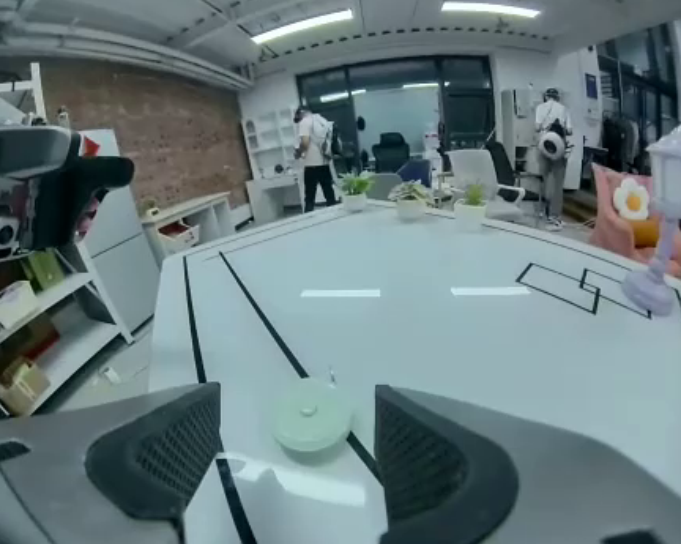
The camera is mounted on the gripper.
Depth estimate for the point at column 475, row 365, please. Tell me briefly.
Roughly 17.4 cm from the viewpoint.
Which one is closer to the lens, the point at column 93, row 298 or the point at column 164, row 325, in this image? Answer in a sentence.
The point at column 164, row 325 is nearer the lens.
i need the depth for the point at column 322, row 254
Answer in a sentence.
The camera is 38.5 cm from the point at column 322, row 254.
What's the camera's distance to the point at column 262, row 251? Tell me briefly.
Somewhere near 42.4 cm.
Looking at this photo, what's the depth of the point at column 122, row 344? Answer in a sentence.
I'd estimate 127.4 cm.
What's the spatial distance between the point at column 164, row 325 and the point at column 93, row 298? Tell me briefly.
Best guess: 180.9 cm.
Along the viewing direction, how far away is the point at column 489, row 305? Tell me briefly.
23.7 cm or so.
